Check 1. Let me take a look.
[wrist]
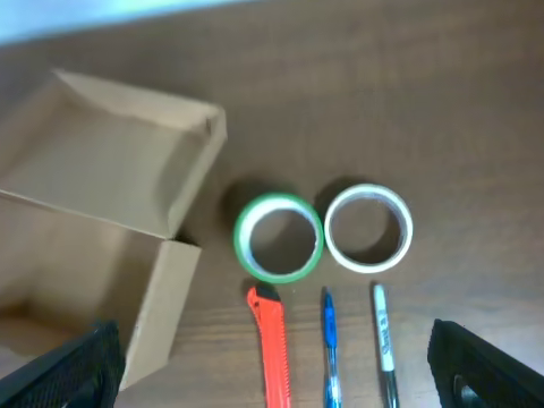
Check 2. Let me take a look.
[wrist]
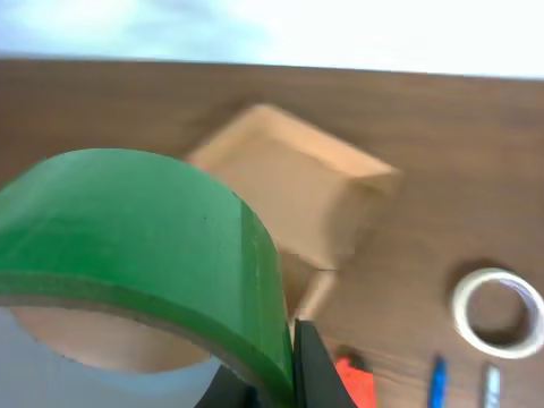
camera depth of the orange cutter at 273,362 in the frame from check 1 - 385 mm
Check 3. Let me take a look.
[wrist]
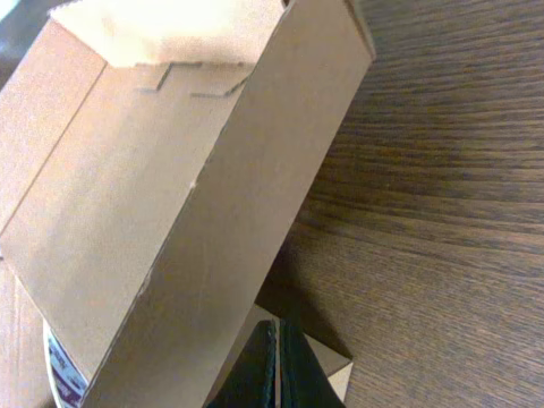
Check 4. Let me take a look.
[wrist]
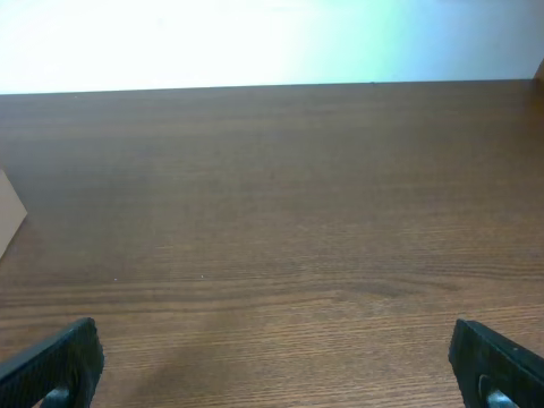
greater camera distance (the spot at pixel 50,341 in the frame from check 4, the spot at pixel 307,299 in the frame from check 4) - the spot at pixel 307,299 in the frame from check 4
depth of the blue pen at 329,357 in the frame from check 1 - 383 mm
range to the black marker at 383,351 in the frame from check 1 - 373 mm
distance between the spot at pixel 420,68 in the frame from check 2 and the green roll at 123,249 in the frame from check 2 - 553 mm
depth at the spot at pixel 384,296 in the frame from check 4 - 284 mm
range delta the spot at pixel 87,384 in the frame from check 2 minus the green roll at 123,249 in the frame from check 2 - 58 mm
